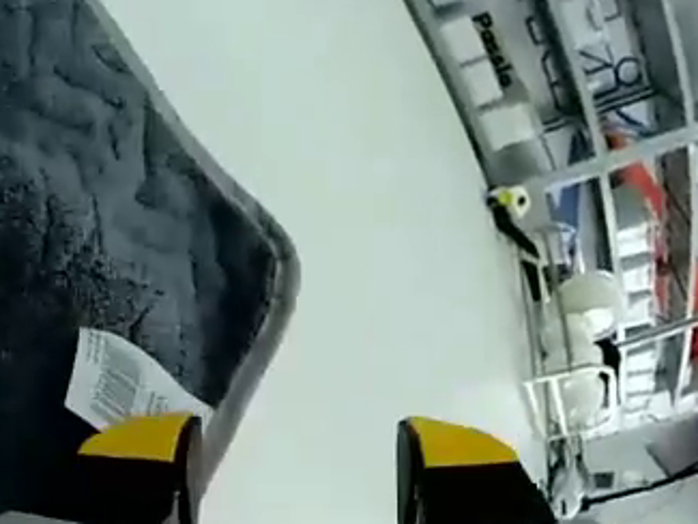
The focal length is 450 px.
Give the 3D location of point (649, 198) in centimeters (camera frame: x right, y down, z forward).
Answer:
(219.0, -38.2, 273.7)

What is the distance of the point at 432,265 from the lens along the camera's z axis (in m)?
0.407

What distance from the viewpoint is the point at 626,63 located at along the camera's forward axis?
7.227ft

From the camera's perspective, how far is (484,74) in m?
2.115

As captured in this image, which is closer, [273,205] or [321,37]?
[273,205]

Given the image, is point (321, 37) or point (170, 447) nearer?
point (170, 447)

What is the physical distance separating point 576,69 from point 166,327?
2228 mm

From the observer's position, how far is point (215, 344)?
0.131 metres

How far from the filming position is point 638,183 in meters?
2.651

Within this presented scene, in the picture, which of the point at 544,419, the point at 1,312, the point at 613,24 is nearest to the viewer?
the point at 1,312

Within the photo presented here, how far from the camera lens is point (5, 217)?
82 millimetres

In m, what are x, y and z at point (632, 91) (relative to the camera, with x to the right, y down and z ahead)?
(1.814, -0.986, 2.292)

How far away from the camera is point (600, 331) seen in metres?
0.887

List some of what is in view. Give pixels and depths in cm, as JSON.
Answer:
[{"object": "white care label", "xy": [125, 379], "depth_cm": 10.3}]

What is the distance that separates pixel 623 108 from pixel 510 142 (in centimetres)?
91.2

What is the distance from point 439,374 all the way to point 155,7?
1.044 ft

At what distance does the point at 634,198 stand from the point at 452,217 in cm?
252.5

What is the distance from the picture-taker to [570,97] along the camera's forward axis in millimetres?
2413
